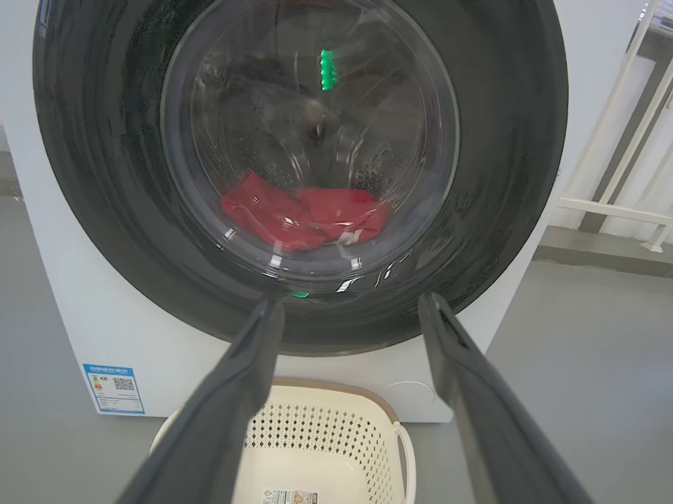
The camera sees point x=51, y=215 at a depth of 36.1 cm.
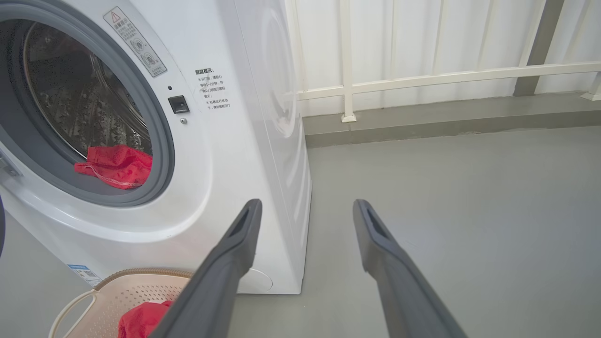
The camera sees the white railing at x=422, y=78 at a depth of 94.2 cm.
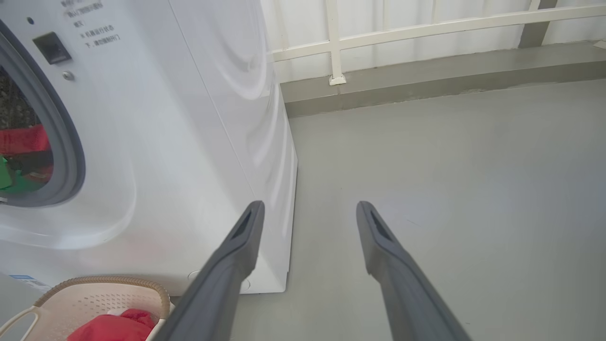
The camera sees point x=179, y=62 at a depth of 18.6 cm.
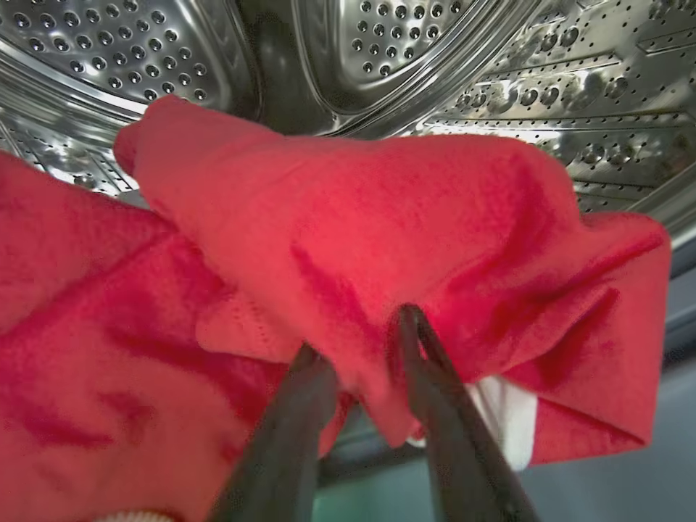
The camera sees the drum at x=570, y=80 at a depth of 22.7 cm.
